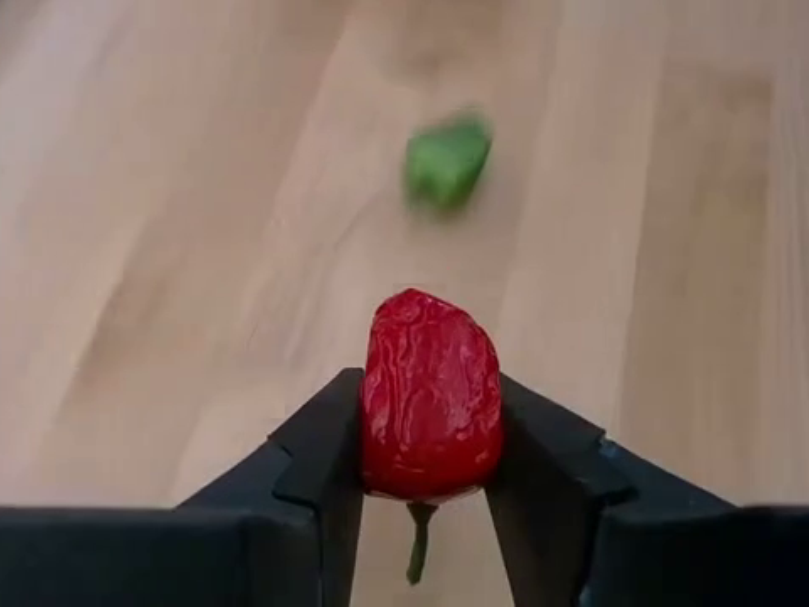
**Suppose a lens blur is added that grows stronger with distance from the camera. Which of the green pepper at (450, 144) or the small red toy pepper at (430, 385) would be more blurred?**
the green pepper

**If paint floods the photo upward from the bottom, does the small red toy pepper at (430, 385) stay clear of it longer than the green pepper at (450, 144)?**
no

